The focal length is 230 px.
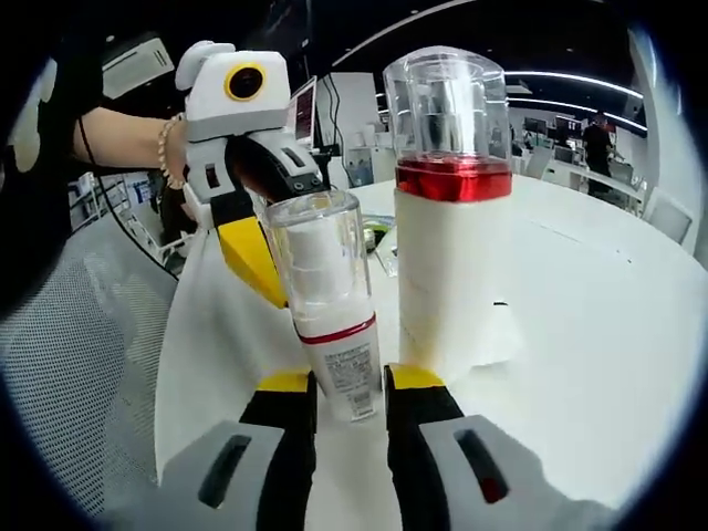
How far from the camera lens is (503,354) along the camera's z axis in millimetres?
137

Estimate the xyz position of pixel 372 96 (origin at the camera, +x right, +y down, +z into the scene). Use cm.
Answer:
(45.4, -361.3, 403.3)

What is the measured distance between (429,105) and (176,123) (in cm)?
21.1

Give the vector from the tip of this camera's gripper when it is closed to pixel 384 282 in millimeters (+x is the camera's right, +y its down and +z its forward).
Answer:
(24, -38, 115)

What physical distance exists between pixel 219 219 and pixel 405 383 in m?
0.115

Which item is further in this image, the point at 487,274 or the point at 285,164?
the point at 285,164

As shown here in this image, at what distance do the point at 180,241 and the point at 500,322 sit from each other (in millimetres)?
1631

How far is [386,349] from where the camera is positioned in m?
0.166

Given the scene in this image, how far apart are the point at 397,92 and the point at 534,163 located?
2188 mm

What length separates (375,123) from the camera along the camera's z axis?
3.683 meters

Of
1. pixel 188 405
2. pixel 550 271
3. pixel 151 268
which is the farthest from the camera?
pixel 151 268

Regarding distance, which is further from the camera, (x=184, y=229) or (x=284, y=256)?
(x=184, y=229)

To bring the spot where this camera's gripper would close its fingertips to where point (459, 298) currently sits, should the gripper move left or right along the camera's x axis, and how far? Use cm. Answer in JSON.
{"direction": "right", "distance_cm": 2.9}

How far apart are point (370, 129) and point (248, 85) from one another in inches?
161.06

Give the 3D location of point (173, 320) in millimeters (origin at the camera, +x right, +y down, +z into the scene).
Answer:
(-223, 68, 226)

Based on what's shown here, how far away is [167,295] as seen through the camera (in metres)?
0.275

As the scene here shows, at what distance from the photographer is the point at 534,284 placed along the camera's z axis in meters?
0.193

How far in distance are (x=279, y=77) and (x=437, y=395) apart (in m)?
0.198

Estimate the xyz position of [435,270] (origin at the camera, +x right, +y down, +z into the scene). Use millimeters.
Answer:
(29, 2, 77)

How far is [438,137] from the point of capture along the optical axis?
0.064 m

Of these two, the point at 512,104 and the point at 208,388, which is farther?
the point at 512,104

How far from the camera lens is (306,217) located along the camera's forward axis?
0.059 meters

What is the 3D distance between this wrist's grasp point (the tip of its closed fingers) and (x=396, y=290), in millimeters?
110

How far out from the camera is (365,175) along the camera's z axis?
3.907 metres

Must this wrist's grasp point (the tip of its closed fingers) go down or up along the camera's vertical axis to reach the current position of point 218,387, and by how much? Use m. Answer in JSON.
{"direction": "down", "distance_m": 0.040}

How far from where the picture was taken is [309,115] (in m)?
0.606

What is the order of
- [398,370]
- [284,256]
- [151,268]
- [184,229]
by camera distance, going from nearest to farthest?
[284,256] → [398,370] → [151,268] → [184,229]
